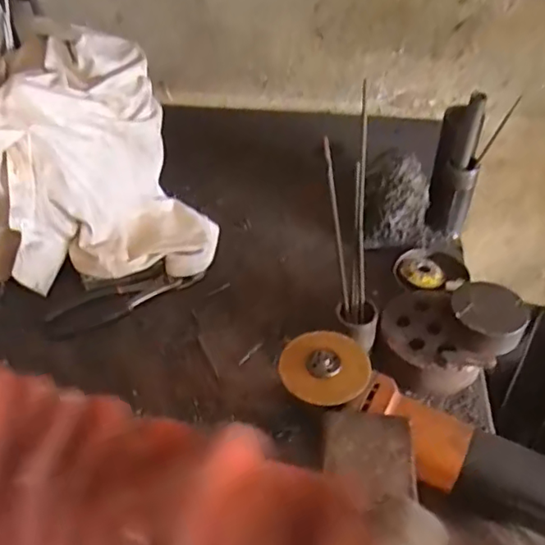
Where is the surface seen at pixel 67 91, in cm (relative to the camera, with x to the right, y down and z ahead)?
(-22.6, -19.9, 63.1)

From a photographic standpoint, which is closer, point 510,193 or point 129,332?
point 129,332

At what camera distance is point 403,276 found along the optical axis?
0.68 m

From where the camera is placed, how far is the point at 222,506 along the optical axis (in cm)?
20.5

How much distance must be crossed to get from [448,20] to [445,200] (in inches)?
12.49

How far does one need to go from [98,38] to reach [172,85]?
26.7 centimetres

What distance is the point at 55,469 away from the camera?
0.710 ft

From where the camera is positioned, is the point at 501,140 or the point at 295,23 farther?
the point at 501,140

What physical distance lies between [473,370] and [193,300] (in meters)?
0.31

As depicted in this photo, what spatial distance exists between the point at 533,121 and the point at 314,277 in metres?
0.49

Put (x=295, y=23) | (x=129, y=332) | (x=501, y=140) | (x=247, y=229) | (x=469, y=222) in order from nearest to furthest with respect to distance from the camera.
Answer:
(x=129, y=332) → (x=247, y=229) → (x=295, y=23) → (x=501, y=140) → (x=469, y=222)

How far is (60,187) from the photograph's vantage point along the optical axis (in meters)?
0.62

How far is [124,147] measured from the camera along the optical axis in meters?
0.66

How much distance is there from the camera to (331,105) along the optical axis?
0.98 metres

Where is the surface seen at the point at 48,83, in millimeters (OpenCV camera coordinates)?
(-245, -207, 626)

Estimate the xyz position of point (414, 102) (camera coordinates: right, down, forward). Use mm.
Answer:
(235, -283, 950)

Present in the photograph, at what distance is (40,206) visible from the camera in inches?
24.23

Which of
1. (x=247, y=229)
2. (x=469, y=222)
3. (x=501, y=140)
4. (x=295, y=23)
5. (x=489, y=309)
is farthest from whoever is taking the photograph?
(x=469, y=222)

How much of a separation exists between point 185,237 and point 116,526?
508 mm

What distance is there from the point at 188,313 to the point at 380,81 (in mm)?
528

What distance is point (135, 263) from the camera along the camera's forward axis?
0.65 meters

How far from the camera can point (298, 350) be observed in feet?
1.69

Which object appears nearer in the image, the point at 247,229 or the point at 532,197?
the point at 247,229
